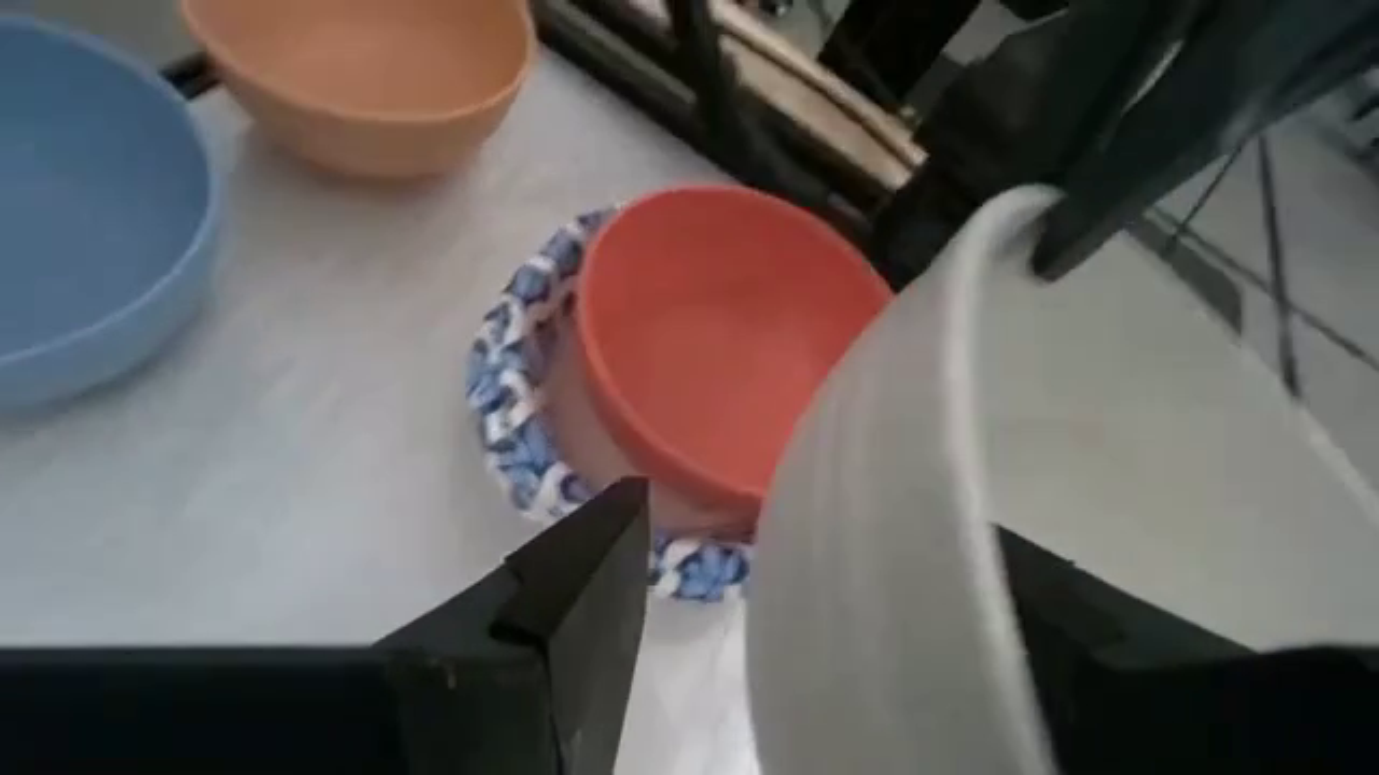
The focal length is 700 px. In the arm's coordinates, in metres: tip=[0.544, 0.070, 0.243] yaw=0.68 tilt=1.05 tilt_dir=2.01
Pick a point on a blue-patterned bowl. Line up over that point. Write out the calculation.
Blue-patterned bowl: at (697, 571)
Going straight down, the gripper lands at: (765, 511)
Gap right in the image ≈ 0.049 m (measured in the arm's xy plane; from this camera angle, the point appears left of the landing spot)
Gap up in the image ≈ 0.053 m (measured in the arm's xy plane; from this camera angle, the point appears below the landing spot)
Image right, in the arm's axes = (cos(yaw), sin(yaw)) = (cos(0.68), sin(0.68)) = (0.778, 0.629)
Image up, in the arm's axes = (-sin(yaw), cos(yaw)) = (-0.629, 0.778)
Move = gap right * image right + gap up * image up = 0.049 * (0.778, 0.629) + 0.053 * (-0.629, 0.778) = (0.005, 0.072) m
Target = tip + move = (0.544, 0.070) + (0.005, 0.072) = (0.549, 0.142) m
Distance to move = sqrt(0.005^2 + 0.072^2) = 0.072 m
Lined up before the move (within 0.02 m)? 0.072 >= 0.02, so no
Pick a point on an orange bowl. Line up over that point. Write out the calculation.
Orange bowl: at (375, 82)
Going straight down, the gripper lands at: (765, 511)
Gap right in the image ≈ -0.132 m
Gap up in the image ≈ 0.309 m
Image right, in the arm's axes = (cos(yaw), sin(yaw)) = (cos(0.68), sin(0.68)) = (0.778, 0.629)
Image up, in the arm's axes = (-sin(yaw), cos(yaw)) = (-0.629, 0.778)
Move = gap right * image right + gap up * image up = -0.132 * (0.778, 0.629) + 0.309 * (-0.629, 0.778) = (-0.297, 0.157) m
Target = tip + move = (0.544, 0.070) + (-0.297, 0.157) = (0.247, 0.227) m
Distance to move = sqrt((-0.297)^2 + 0.157^2) = 0.336 m
Lined up before the move (within 0.02 m)? 0.336 >= 0.02, so no
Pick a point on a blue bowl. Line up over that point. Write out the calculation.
Blue bowl: at (108, 186)
Going straight down, the gripper lands at: (765, 511)
Gap right in the image ≈ -0.203 m
Gap up in the image ≈ 0.188 m
Image right, in the arm's axes = (cos(yaw), sin(yaw)) = (cos(0.68), sin(0.68)) = (0.778, 0.629)
Image up, in the arm's axes = (-sin(yaw), cos(yaw)) = (-0.629, 0.778)
Move = gap right * image right + gap up * image up = -0.203 * (0.778, 0.629) + 0.188 * (-0.629, 0.778) = (-0.276, 0.019) m
Target = tip + move = (0.544, 0.070) + (-0.276, 0.019) = (0.268, 0.089) m
Distance to move = sqrt((-0.276)^2 + 0.019^2) = 0.277 m
Lined up before the move (within 0.02 m)? 0.277 >= 0.02, so no
